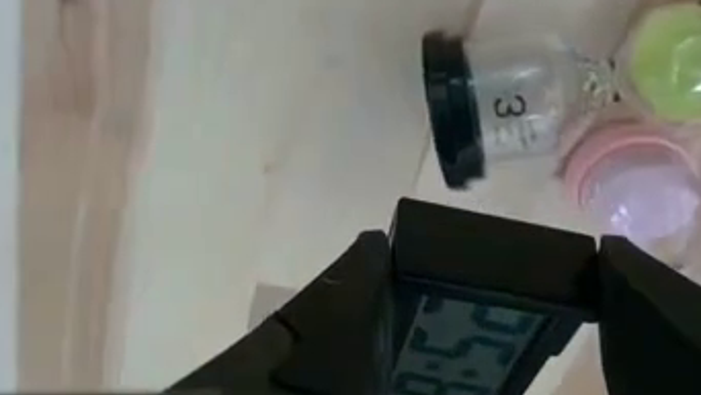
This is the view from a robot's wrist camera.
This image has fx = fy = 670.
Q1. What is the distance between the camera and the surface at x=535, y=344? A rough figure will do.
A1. 0.11 m

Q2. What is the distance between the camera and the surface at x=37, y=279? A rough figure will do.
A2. 0.28 m

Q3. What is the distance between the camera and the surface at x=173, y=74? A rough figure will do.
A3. 0.22 m

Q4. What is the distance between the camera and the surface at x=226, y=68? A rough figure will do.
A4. 0.22 m

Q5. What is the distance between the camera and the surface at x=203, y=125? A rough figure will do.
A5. 0.23 m

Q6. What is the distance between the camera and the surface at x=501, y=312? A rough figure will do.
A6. 0.10 m

